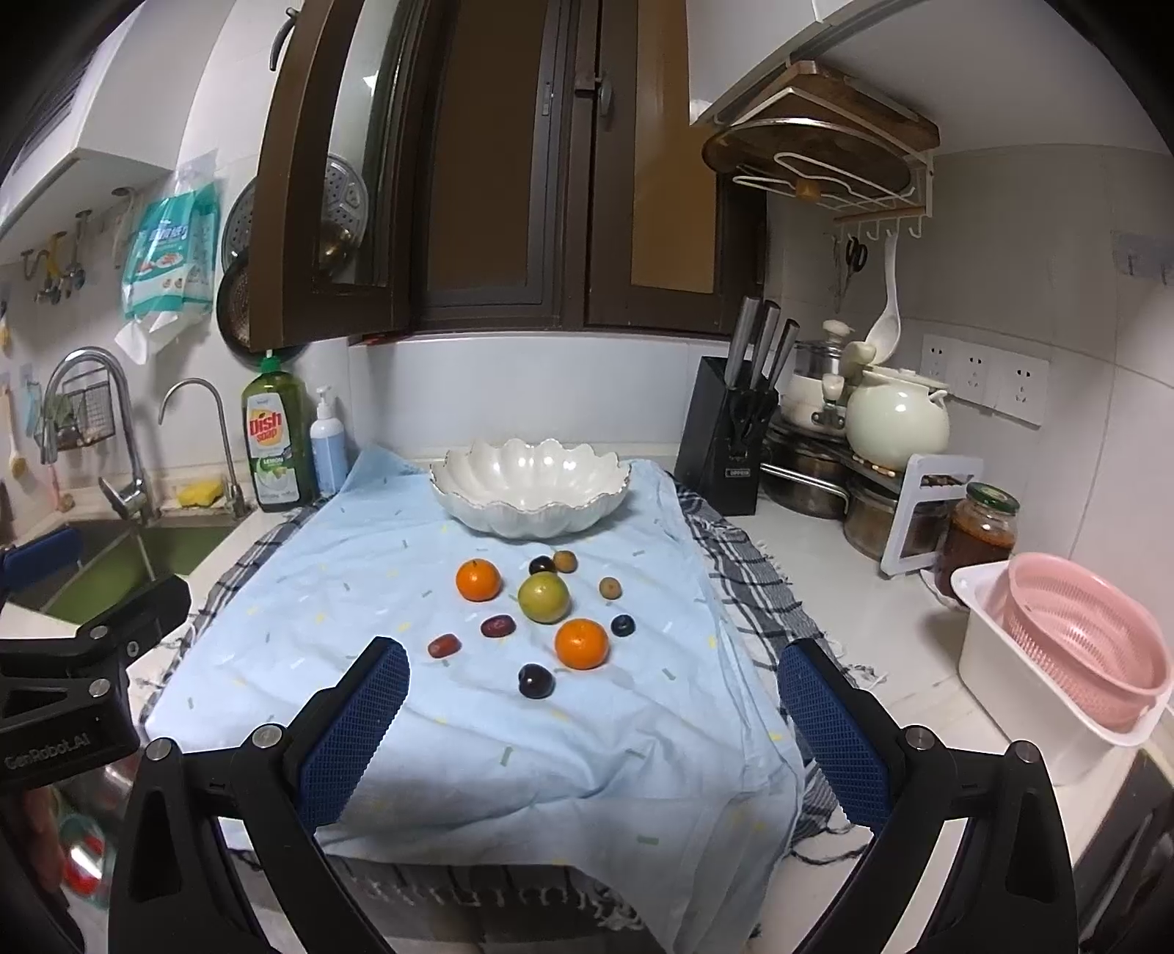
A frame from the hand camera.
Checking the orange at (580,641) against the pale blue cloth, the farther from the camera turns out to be the orange.
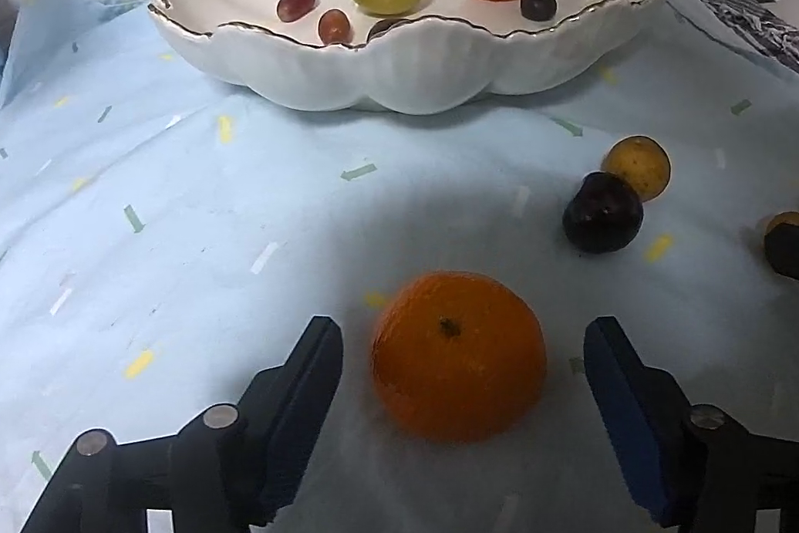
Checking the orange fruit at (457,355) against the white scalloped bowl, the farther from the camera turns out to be the white scalloped bowl.
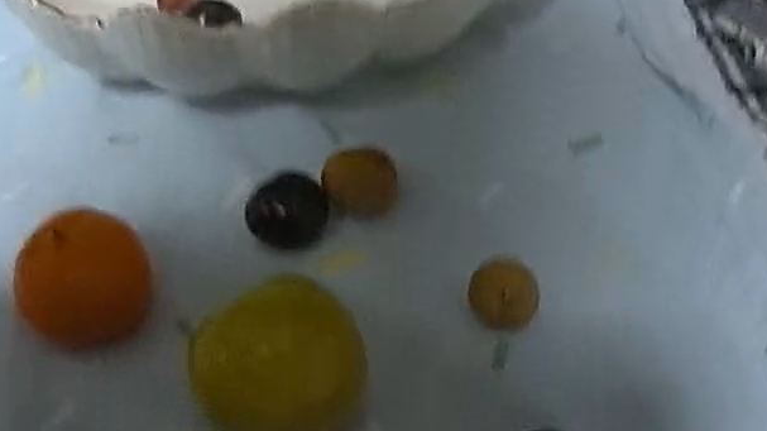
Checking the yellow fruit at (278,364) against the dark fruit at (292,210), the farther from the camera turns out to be the dark fruit.
